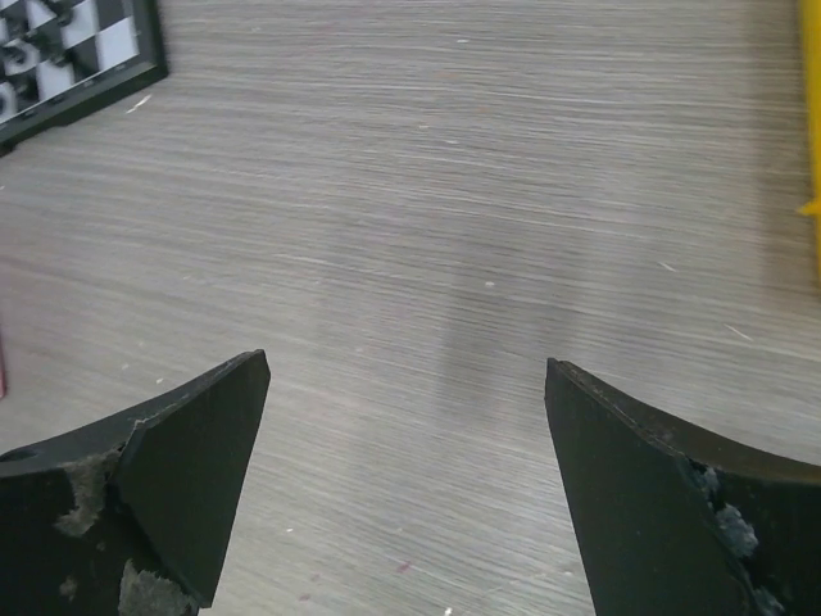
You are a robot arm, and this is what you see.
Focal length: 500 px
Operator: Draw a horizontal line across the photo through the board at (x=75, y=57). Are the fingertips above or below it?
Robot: Below
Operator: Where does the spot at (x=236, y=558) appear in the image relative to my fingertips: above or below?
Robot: Below
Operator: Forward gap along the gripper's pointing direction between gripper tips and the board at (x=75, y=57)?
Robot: 12.3 inches
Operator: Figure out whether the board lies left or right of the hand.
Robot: Left
